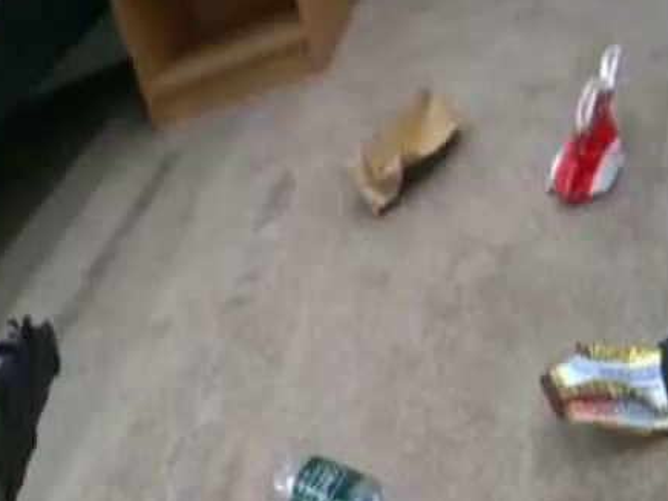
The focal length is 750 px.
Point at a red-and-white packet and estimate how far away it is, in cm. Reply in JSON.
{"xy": [590, 144], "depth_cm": 85.5}
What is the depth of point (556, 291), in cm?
74.9
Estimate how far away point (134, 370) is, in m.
0.972
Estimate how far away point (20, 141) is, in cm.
202.8
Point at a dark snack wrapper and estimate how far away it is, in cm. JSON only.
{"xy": [615, 386], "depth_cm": 58.5}
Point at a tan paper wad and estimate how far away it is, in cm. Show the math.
Pixel: (403, 149)
Edge pixels: (359, 194), (449, 104)
Size in the image = √((449 − 359)² + (194 − 104)²) = 127 px
True size ≈ 17.1 cm
Distance = focal length × true size / size in the image = 750 × 17.1 / 127 = 101.0 cm
